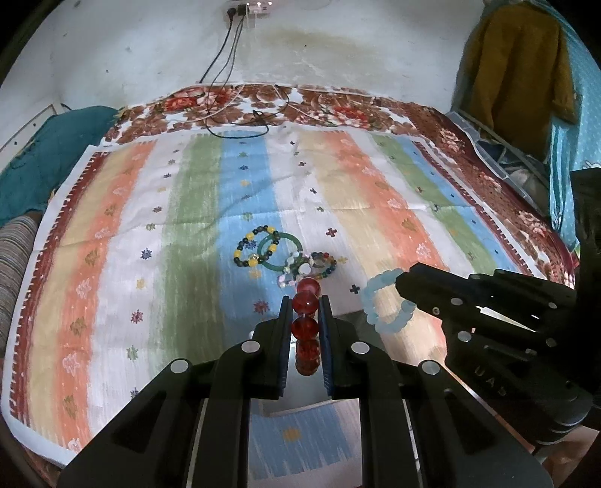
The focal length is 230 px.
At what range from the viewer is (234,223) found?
0.398 meters

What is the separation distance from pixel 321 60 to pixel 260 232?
0.866m

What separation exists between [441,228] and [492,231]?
238mm

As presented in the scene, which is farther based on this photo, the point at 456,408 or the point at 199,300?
the point at 199,300

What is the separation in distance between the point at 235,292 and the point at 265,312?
0.052 metres

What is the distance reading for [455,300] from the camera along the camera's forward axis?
4.14 inches

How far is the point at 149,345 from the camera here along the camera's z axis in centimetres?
23.5

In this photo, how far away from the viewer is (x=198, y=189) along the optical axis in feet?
1.453

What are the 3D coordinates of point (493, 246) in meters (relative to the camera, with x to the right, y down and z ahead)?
(0.519, -0.004, 0.479)

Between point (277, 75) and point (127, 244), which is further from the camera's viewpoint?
point (277, 75)

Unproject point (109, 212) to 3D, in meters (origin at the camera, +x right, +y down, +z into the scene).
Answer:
(-0.423, -0.076, 0.366)

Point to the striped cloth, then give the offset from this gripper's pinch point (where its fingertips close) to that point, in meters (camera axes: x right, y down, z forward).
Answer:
[195, 210], offset (-0.208, -0.106, 0.275)

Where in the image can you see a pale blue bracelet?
(383, 304)

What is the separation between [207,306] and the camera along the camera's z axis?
0.292 meters

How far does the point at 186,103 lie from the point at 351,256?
858 millimetres

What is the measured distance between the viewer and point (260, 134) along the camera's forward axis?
63.0 cm

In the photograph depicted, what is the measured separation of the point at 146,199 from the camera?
405 mm

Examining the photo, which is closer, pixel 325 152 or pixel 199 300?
pixel 199 300

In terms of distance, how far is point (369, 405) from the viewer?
0.160 ft
